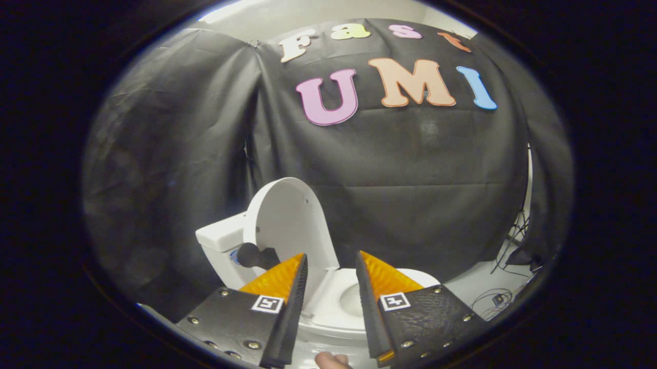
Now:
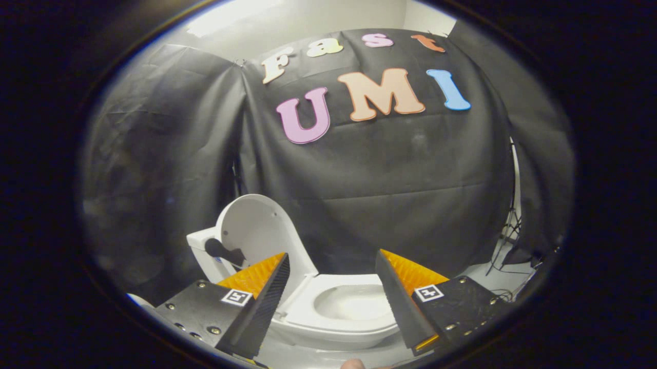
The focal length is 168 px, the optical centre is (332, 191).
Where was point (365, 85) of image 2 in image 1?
[397, 71]
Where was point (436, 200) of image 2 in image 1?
[459, 195]
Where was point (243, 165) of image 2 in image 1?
[256, 146]
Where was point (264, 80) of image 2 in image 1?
[282, 59]
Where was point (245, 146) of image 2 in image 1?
[259, 126]
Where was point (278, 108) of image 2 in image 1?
[298, 88]
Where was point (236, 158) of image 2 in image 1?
[249, 138]
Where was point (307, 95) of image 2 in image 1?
[332, 75]
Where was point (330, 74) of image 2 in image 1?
[358, 57]
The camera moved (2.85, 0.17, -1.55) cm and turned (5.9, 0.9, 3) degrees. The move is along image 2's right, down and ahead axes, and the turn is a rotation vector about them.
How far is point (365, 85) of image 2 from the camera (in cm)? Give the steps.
In image 1: (397, 71)
Lens distortion: too large to triangulate
Estimated depth ≈ 19.9 cm
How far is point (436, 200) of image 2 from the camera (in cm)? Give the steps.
In image 1: (459, 195)
Lens distortion: too large to triangulate
Estimated depth ≈ 19.6 cm
